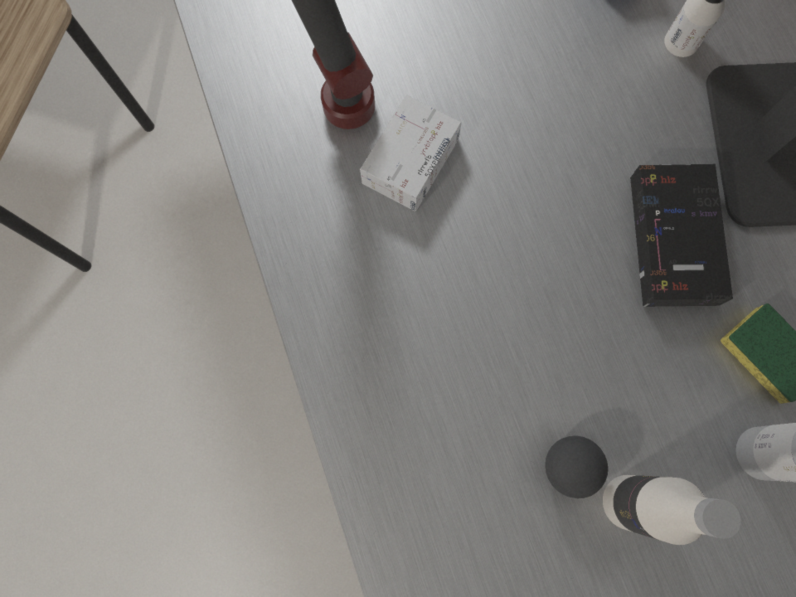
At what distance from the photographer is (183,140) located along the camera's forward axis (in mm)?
1681

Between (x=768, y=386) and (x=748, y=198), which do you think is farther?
(x=748, y=198)

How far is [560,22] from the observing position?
2.989 feet

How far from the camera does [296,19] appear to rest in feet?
3.009

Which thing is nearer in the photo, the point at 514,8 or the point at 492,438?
the point at 492,438

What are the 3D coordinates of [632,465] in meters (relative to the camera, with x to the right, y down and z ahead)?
(0.267, 0.190, 0.775)

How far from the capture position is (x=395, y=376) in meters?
0.802

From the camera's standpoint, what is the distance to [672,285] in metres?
0.786

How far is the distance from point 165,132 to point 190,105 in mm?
92

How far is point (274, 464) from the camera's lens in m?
1.495

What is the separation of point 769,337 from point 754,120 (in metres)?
0.284

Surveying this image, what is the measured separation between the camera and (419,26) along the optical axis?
35.92 inches

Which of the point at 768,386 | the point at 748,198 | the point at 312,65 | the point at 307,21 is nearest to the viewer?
the point at 307,21

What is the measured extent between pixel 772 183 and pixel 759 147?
5.0cm

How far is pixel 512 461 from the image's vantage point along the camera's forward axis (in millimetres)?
778

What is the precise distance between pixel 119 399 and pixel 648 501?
4.093 feet

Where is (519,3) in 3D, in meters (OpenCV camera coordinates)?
(0.164, -0.398, 0.919)
